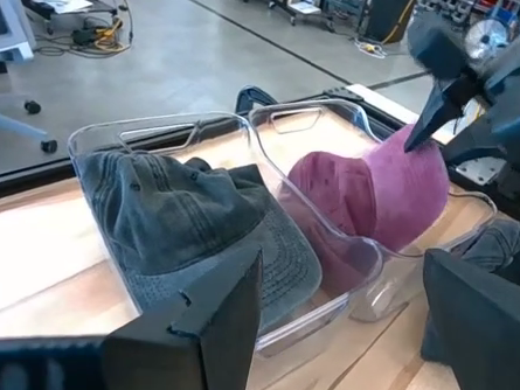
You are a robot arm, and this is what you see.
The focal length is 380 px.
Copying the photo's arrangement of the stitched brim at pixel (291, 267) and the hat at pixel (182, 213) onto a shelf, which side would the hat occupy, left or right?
left
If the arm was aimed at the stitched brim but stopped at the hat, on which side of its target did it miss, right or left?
left
